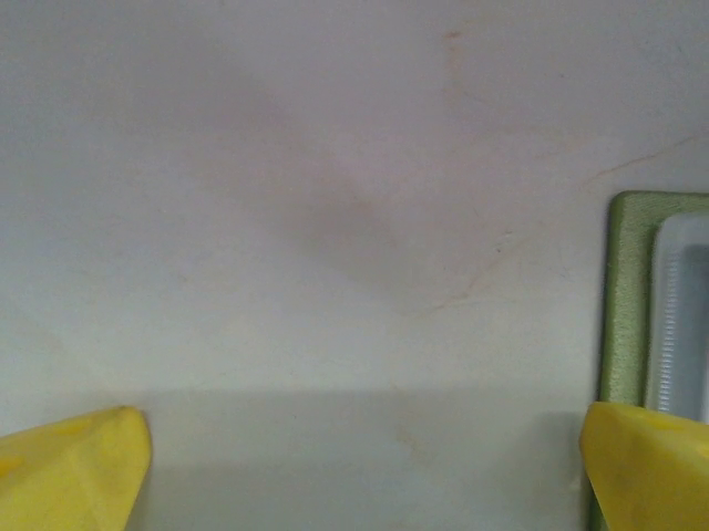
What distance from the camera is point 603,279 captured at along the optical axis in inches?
3.89

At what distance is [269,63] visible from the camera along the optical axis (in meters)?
0.093

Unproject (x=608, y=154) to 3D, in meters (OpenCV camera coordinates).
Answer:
(0.058, -0.025, 0.098)

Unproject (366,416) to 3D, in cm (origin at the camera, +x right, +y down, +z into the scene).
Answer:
(0.2, 3.4, 9.7)

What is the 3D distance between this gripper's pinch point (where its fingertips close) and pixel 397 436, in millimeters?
10

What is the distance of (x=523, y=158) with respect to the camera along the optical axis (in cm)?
9.7

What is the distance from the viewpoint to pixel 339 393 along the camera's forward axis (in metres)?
0.097

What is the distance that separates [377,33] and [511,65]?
1.21 inches

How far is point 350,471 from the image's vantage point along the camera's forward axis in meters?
0.097

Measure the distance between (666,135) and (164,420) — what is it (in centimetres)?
13.0

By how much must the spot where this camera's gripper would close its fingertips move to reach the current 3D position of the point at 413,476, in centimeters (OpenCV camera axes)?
(1.2, 1.3, 0.5)

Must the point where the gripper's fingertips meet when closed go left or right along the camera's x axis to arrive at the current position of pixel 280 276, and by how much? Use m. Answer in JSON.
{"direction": "left", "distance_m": 0.018}

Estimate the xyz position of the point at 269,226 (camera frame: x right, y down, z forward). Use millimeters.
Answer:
(-18, -8, 94)

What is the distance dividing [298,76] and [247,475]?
8.8 cm

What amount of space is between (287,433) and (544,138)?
8.7cm

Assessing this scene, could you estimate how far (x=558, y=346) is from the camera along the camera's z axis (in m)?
0.099

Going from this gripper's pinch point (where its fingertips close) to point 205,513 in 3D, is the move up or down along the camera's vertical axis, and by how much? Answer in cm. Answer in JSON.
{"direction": "down", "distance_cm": 2.0}

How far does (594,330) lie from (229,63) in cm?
10.1

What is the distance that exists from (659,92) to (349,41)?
72mm

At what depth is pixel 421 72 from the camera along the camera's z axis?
0.313ft

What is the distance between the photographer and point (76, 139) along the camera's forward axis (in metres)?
0.092

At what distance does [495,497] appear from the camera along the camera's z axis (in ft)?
0.325
